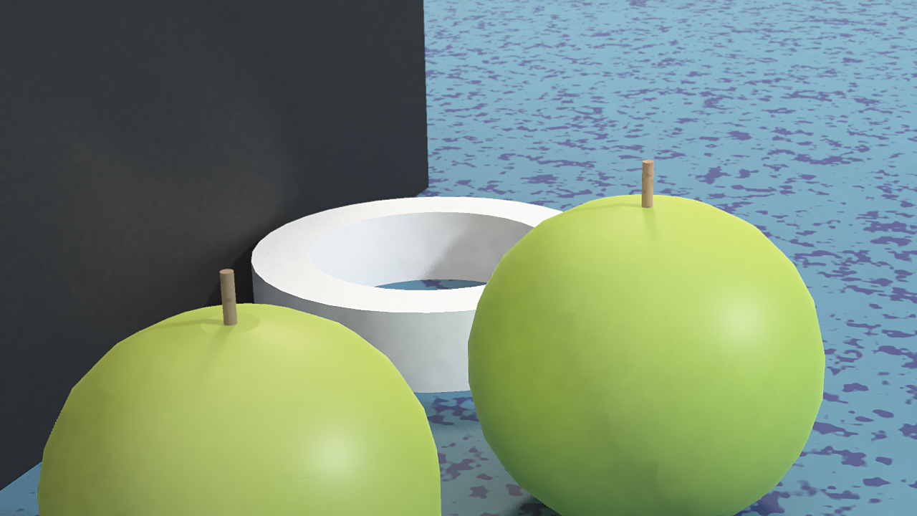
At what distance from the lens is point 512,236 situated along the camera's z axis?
48.2 centimetres

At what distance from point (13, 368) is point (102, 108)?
0.238 feet

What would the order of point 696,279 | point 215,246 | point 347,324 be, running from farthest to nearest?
point 215,246 → point 347,324 → point 696,279

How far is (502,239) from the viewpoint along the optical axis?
0.485 metres

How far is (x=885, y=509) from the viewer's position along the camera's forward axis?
341 millimetres

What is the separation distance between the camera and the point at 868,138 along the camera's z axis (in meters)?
0.664

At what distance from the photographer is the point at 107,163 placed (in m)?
0.388

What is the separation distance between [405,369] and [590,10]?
2.113ft

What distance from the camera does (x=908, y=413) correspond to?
390 millimetres

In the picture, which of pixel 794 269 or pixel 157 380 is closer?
pixel 157 380

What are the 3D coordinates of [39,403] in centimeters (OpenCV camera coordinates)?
(-10.6, 3.7, 37.0)

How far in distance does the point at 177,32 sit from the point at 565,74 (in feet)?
1.387

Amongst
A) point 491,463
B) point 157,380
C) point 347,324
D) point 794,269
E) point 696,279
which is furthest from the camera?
point 347,324

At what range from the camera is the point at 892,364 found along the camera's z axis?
16.58 inches

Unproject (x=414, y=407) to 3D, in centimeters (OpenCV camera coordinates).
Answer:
(-0.8, 2.8, 27.5)

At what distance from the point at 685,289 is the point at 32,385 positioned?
17.0 centimetres

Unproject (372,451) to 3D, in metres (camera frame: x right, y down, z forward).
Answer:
(-0.015, 0.034, 0.257)

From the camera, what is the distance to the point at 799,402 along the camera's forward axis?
30.8 cm

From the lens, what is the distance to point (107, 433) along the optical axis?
253 millimetres

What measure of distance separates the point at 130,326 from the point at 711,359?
7.11 inches

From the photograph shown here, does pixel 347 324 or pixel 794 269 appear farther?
pixel 347 324

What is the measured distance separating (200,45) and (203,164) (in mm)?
35
